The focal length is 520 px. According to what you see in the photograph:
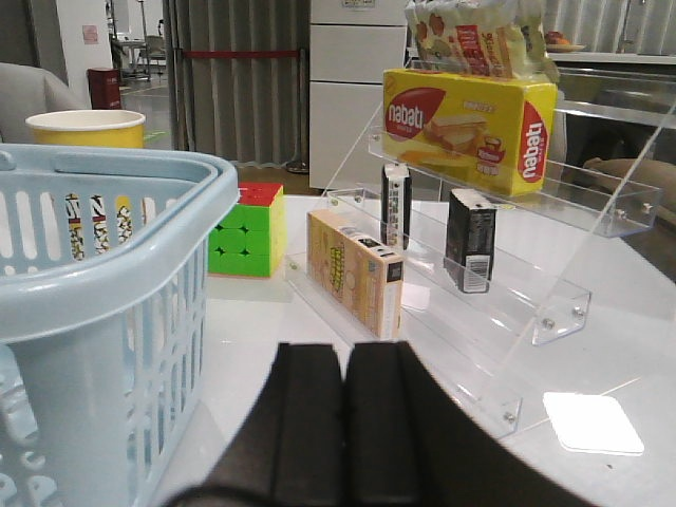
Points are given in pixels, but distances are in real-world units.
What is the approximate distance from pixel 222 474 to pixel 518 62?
477mm

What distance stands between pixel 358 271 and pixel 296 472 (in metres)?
0.430

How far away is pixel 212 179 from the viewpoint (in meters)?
0.338

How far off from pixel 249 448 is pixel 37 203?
38.2 centimetres

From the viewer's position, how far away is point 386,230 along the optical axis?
51.2 centimetres

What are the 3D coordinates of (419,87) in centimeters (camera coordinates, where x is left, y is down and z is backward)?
(-8.5, -15.3, -51.9)

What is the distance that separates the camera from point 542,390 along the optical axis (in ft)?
1.439

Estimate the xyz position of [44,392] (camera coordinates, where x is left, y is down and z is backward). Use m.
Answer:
(0.118, 0.062, -0.214)

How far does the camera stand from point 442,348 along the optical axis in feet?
1.604

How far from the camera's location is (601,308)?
1.892 feet

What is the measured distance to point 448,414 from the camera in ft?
0.281

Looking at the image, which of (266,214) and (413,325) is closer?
(413,325)

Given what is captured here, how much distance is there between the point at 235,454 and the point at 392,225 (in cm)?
43.7

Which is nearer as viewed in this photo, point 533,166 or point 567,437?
point 567,437

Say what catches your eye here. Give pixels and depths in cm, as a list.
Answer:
- basket (107, 306): 20.3 cm

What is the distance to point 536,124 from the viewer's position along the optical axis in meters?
0.425

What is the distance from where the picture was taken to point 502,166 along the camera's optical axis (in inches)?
17.50

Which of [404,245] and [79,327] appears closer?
[79,327]
